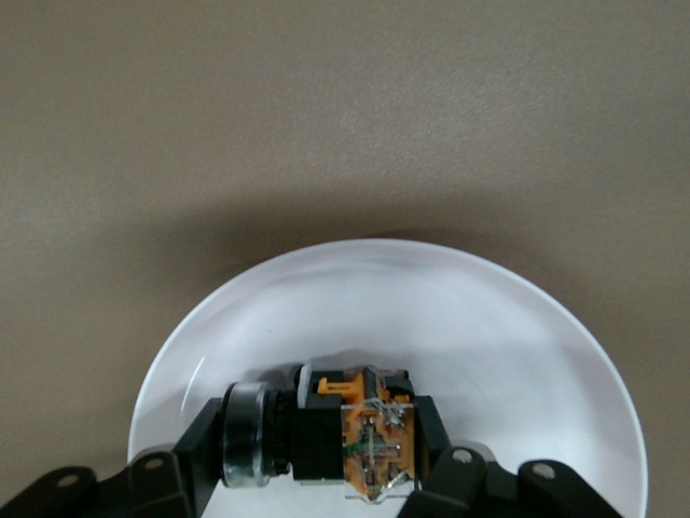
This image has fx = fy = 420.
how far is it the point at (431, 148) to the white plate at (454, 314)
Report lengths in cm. About 6.0 cm.
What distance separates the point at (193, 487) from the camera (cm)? About 11.8 cm.
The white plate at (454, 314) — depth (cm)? About 15.0 cm.
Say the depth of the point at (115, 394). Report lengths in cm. About 17.1 cm.
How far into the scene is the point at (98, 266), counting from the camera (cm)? About 16.2 cm.
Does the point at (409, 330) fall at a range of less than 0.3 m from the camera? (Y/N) Y.
